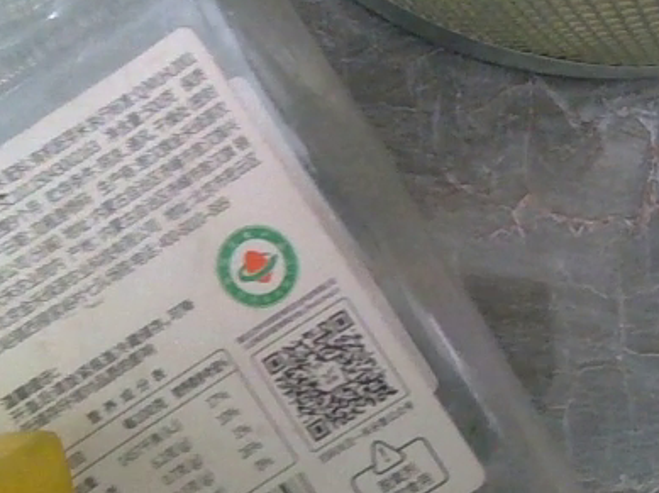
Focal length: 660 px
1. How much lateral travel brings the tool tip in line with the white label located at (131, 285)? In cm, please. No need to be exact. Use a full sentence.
Relative to the jaws, the side-to-side position of the white label is 4 cm left.
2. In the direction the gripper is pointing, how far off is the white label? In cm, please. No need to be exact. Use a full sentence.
Along the tool axis, the white label sits beyond the tool tip by 2 cm.
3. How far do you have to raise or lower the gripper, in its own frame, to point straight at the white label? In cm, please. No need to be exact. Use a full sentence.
According to the wrist camera, the white label sits relative to the claw's center line at 2 cm up.
